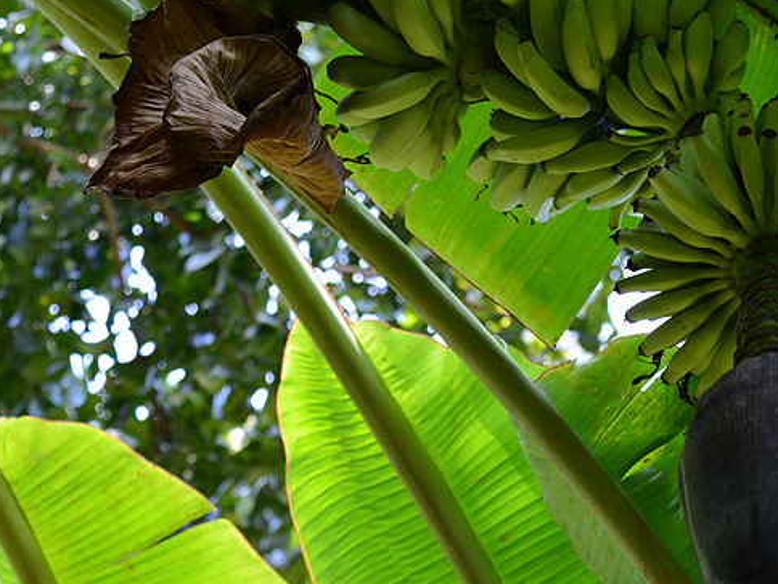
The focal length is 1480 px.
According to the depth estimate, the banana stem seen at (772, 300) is 4 feet from the camera.
